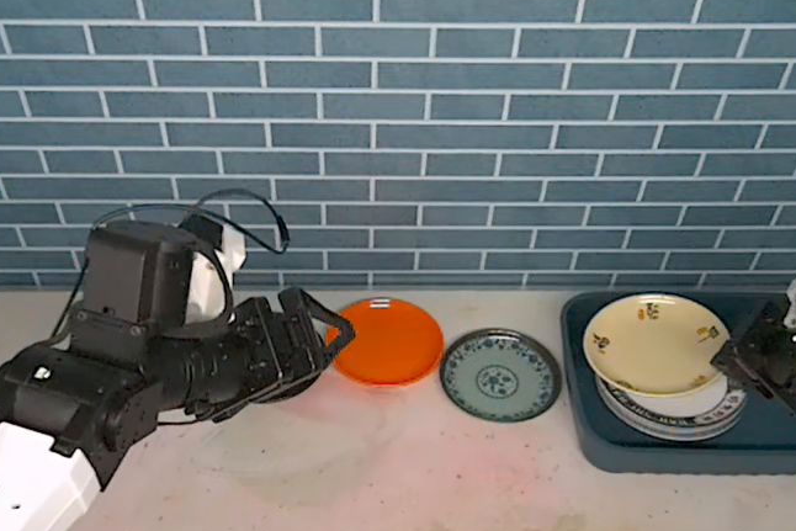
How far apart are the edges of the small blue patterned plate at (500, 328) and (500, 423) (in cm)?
13.6
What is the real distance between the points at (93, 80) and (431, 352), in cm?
51.8
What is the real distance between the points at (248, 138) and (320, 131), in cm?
8.9
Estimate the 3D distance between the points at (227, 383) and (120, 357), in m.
0.103
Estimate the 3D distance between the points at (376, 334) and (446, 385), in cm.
12.9
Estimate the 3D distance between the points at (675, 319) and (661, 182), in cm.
22.6
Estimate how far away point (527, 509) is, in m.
1.034
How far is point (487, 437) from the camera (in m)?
1.092
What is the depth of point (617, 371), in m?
0.971
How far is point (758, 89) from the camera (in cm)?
105.1
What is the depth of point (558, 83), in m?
1.041
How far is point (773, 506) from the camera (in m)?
1.032
